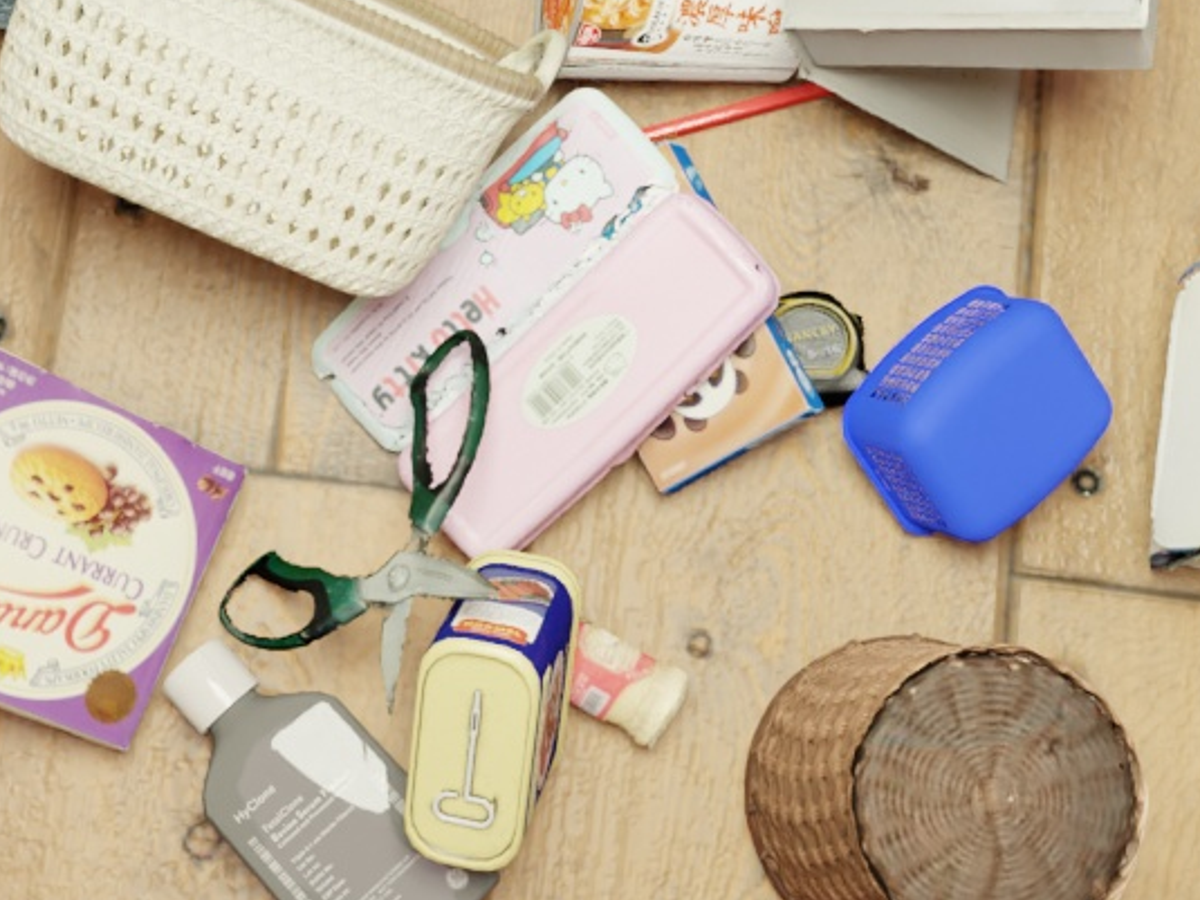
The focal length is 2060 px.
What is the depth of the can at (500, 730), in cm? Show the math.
Edges: (516, 551), (454, 868)
Physical size ≈ 14.5 cm
Size in the image = sqrt((516 - 454)^2 + (868 - 551)^2) = 323 px
Depth = focal length * physical size / size in the image = 2060 * 14.5 / 323 = 92.5 cm
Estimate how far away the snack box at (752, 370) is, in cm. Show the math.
Edges: (662, 145), (808, 420)
Physical size ≈ 15.3 cm
Size in the image = sqrt((808 - 662)^2 + (420 - 145)^2) = 311 px
Depth = focal length * physical size / size in the image = 2060 * 15.3 / 311 = 101.3 cm
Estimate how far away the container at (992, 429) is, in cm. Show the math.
Edges: (879, 494), (1074, 338)
Physical size ≈ 12.0 cm
Size in the image = sqrt((1074 - 879)^2 + (494 - 338)^2) = 250 px
Depth = focal length * physical size / size in the image = 2060 * 12.0 / 250 = 98.9 cm
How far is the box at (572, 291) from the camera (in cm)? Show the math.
Edges: (403, 481), (694, 196)
Physical size ≈ 19.5 cm
Size in the image = sqrt((694 - 403)^2 + (481 - 196)^2) = 407 px
Depth = focal length * physical size / size in the image = 2060 * 19.5 / 407 = 98.7 cm
